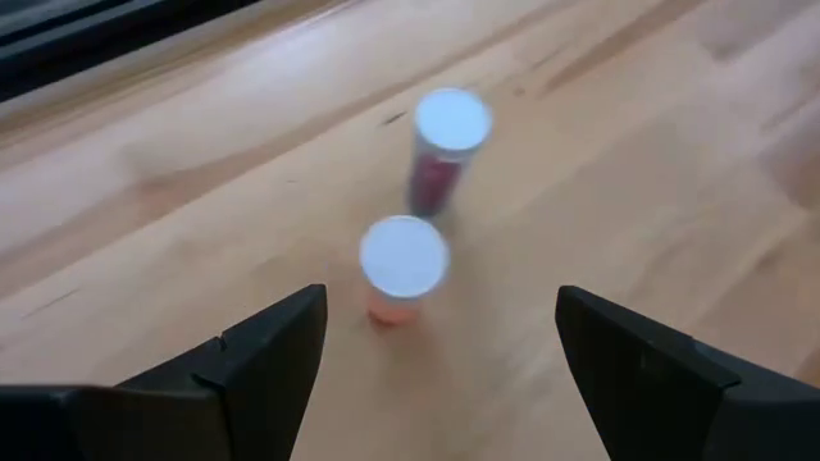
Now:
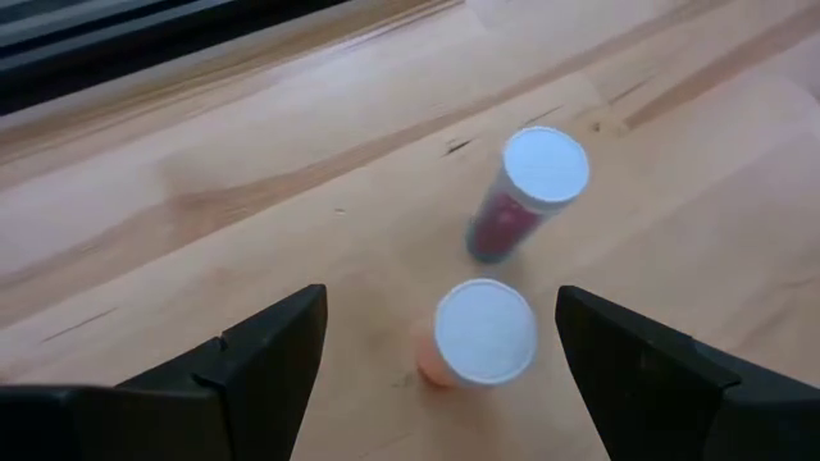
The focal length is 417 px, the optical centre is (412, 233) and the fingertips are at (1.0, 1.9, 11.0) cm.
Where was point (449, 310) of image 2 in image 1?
[374, 244]
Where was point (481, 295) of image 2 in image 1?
[400, 228]
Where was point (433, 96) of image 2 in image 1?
[372, 73]
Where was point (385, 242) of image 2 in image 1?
[333, 207]
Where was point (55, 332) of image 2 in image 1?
[34, 308]
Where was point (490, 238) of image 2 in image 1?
[420, 193]
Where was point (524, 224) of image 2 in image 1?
[447, 177]
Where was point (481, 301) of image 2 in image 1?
[400, 235]
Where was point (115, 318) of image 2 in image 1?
[89, 293]
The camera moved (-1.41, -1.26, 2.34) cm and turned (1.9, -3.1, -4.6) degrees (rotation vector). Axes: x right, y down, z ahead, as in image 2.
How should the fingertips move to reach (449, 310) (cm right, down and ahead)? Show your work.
Match in image 1: (374, 244)
Lens distortion: small
With the camera's turn undone = (374, 244) rotated by (-1.9, 3.1, 4.6) degrees = (395, 256)
Parallax in x = 395 - 449 = -54 px
Pixels from centre = 395 - 412 = -17 px
Depth = (focal length * move right - pixels from centre * move ahead) / parallax = (417 * (-1.41) - (-17) * 2.34) / (-54) = (-587.97 - (-39.78)) / (-54) = -548.19 / (-54) = 10.2 cm
Right of the camera = (x - centre x) * depth / focal length = (449 - 412) * 10.2 / 417 = 0.9 cm
Down from the camera = (y - centre y) * depth / focal length = (310 - 233) * 10.2 / 417 = 1.9 cm
From the fingertips = (right, down, depth) - fingertips = (0.9, 1.9, 10.2) - (1.0, 1.9, 11.0) = (-0.1, 0.0, -0.8) cm
Between the fingers? yes
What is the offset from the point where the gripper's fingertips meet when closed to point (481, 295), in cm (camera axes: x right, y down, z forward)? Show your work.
Match in image 1: (400, 228)
Lens distortion: small
With the camera's turn undone = (400, 228) rotated by (-1.9, 3.1, 4.6) degrees = (422, 242)
Parallax in x = 422 - 481 = -59 px
Pixels from centre = 422 - 412 = 10 px
Depth = (focal length * move right - pixels from centre * move ahead) / parallax = (417 * (-1.41) - 10 * 2.34) / (-59) = (-587.97 - 23.4) / (-59) = -611.37 / (-59) = 10.4 cm
Right of the camera = (x - centre x) * depth / focal length = (481 - 412) * 10.4 / 417 = 1.7 cm
Down from the camera = (y - centre y) * depth / focal length = (295 - 233) * 10.4 / 417 = 1.5 cm
From the fingertips = (right, down, depth) - fingertips = (1.7, 1.5, 10.4) - (1.0, 1.9, 11.0) = (0.7, -0.4, -0.6) cm
Between the fingers? yes
